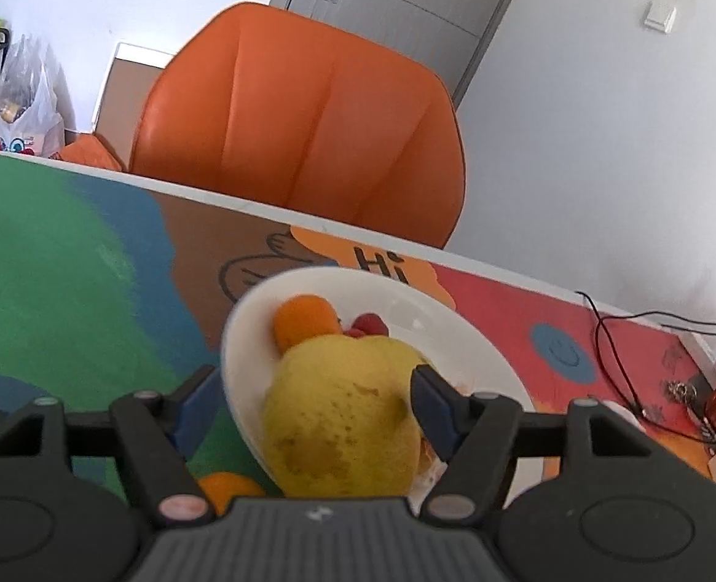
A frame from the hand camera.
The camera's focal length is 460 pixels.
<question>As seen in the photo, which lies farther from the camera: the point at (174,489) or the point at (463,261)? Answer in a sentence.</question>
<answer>Of the two, the point at (174,489) and the point at (463,261), the farther is the point at (463,261).</answer>
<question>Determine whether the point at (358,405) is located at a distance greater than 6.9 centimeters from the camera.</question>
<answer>Yes</answer>
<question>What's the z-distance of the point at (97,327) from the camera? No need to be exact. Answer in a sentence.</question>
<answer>Seen from the camera, the point at (97,327) lies at a depth of 23 centimeters.</answer>
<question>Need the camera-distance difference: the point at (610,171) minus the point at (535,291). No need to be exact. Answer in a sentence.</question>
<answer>The range offset of the point at (610,171) beyond the point at (535,291) is 51 centimeters.</answer>
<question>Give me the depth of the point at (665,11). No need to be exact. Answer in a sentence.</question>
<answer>The camera's distance to the point at (665,11) comes out to 84 centimeters.</answer>
